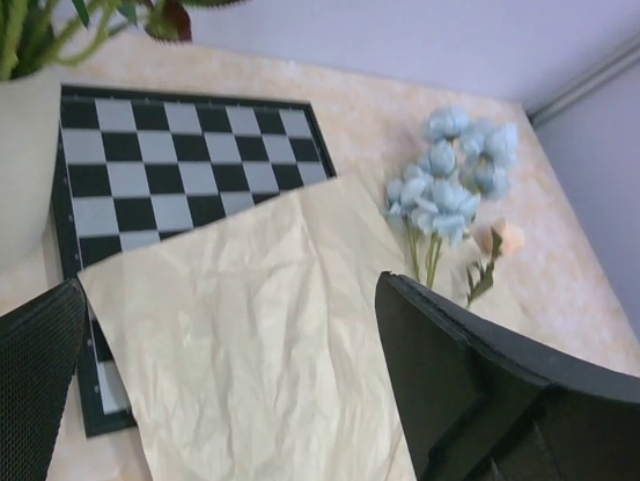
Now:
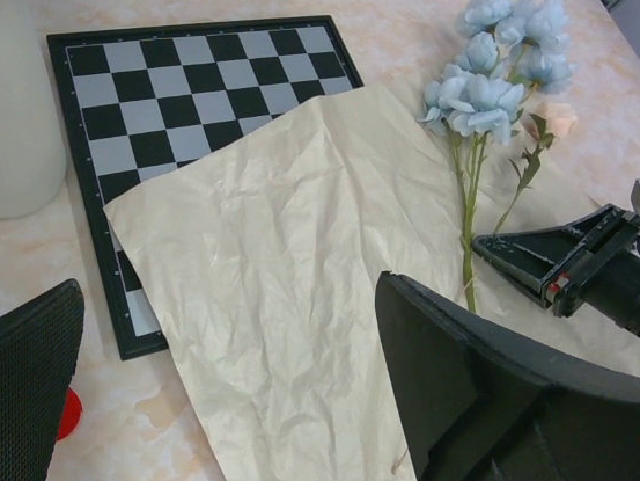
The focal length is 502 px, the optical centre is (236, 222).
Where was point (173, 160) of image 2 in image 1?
[154, 228]
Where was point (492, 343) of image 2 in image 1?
on the gripper
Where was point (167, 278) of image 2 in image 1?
[141, 356]
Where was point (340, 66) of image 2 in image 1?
[316, 153]
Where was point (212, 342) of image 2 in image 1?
[180, 424]
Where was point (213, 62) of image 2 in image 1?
[200, 133]
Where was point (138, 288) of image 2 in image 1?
[109, 360]
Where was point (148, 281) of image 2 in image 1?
[122, 358]
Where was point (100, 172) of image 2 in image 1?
[81, 233]
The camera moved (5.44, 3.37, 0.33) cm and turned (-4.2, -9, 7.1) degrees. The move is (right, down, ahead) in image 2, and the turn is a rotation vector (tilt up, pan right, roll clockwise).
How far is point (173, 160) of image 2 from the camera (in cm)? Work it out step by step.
In image 1: (154, 228)
Lens distortion: small
With the camera's turn undone = (154, 228) rotated by (4.2, 9, -7.1) degrees = (232, 196)
Disparity in x = 232 - 173 = 59 px
Pixels from centre = 232 - 236 = -4 px
Depth = (focal length * move right - pixels from centre * move ahead) / disparity = (502 * 5.44 - (-4) * 0.33) / 59 = (2730.88 - (-1.32)) / 59 = 2732.2 / 59 = 46.3 cm
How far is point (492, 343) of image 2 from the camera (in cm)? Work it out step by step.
In image 1: it moves with the camera, so can't triangulate
Estimated depth ≈ 9.3 cm
